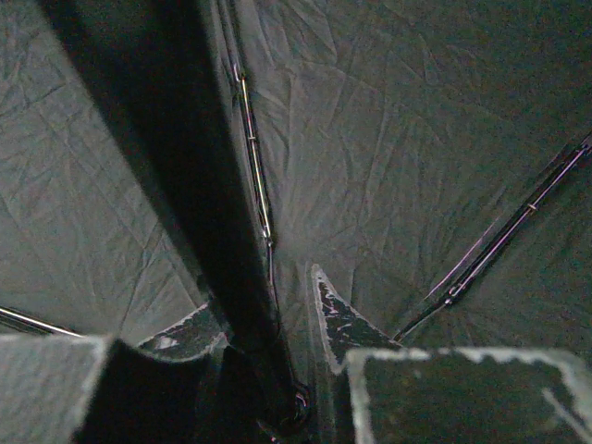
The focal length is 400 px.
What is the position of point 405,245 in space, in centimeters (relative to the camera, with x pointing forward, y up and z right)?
(23.7, -1.4, 6.6)

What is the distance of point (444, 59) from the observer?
0.939 ft

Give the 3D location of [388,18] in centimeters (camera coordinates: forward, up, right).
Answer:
(29.2, 15.0, 6.9)

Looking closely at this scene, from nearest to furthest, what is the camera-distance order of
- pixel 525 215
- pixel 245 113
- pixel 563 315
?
1. pixel 563 315
2. pixel 525 215
3. pixel 245 113

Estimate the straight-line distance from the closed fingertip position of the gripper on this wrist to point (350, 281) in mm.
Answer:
87

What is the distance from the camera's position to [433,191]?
249 mm

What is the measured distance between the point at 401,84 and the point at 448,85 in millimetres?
32

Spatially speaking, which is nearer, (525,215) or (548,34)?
(525,215)

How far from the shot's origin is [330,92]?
0.924ft

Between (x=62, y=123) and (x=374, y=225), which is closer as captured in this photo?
(x=374, y=225)

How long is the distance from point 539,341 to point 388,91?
0.184 metres

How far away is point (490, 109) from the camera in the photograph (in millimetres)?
268

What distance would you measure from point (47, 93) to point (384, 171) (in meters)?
0.245

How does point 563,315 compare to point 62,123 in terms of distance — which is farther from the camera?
point 62,123

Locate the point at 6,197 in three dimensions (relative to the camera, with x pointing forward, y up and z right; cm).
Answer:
(26.3, 1.6, -19.0)

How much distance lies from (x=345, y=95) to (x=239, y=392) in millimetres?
240

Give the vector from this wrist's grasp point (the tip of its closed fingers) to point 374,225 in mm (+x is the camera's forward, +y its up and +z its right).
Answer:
(94, 16, 50)

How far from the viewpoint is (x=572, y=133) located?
255 millimetres

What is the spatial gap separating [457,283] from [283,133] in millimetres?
146

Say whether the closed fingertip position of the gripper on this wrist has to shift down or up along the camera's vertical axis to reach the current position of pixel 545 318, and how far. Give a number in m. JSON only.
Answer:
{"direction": "down", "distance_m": 0.035}

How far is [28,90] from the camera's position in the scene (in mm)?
291

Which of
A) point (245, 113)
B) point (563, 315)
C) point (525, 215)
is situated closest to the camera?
point (563, 315)

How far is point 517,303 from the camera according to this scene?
220mm

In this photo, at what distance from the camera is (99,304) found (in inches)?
9.09

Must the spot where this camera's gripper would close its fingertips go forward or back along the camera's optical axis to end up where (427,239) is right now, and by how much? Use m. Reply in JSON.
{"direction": "forward", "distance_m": 0.089}

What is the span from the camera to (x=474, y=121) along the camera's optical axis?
266 millimetres

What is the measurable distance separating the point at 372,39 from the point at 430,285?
0.185 meters
